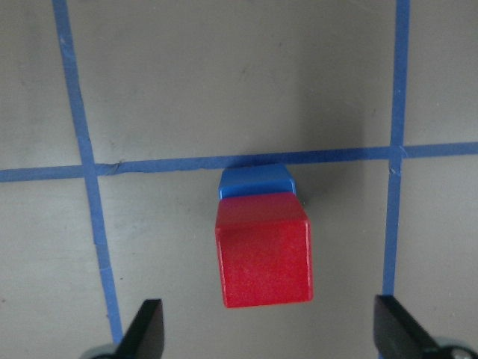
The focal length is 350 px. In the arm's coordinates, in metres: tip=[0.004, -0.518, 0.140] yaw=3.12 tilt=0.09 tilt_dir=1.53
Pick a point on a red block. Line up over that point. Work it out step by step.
Red block: at (263, 229)
Going straight down, the gripper lands at: (263, 280)
Offset right in the picture ~ -0.001 m
Offset up in the picture ~ 0.029 m
Picture right, in the arm's axes = (cos(yaw), sin(yaw)) = (cos(3.12), sin(3.12)) = (-1.000, 0.022)
Picture up, in the arm's axes = (-sin(yaw), cos(yaw)) = (-0.022, -1.000)
Move = offset right * picture right + offset up * picture up = -0.001 * (-1.000, 0.022) + 0.029 * (-0.022, -1.000) = (0.000, -0.029) m
Goal = tip + move = (0.004, -0.518) + (0.000, -0.029) = (0.004, -0.547) m
Length of the move = sqrt(0.000**2 + (-0.029)**2) = 0.029 m
Already lined up (within 0.02 m)? 0.029 >= 0.02, so no
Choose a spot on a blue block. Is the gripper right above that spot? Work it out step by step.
Blue block: at (269, 179)
Going straight down, the gripper lands at: (263, 280)
Offset right in the picture ~ 0.007 m
Offset up in the picture ~ 0.045 m
Picture right, in the arm's axes = (cos(yaw), sin(yaw)) = (cos(3.12), sin(3.12)) = (-1.000, 0.022)
Picture up, in the arm's axes = (-sin(yaw), cos(yaw)) = (-0.022, -1.000)
Move = offset right * picture right + offset up * picture up = 0.007 * (-1.000, 0.022) + 0.045 * (-0.022, -1.000) = (-0.008, -0.045) m
Goal = tip + move = (0.004, -0.518) + (-0.008, -0.045) = (-0.004, -0.563) m
Length of the move = sqrt((-0.008)**2 + (-0.045)**2) = 0.046 m
Lined up (within 0.02 m)? 0.046 >= 0.02, so no
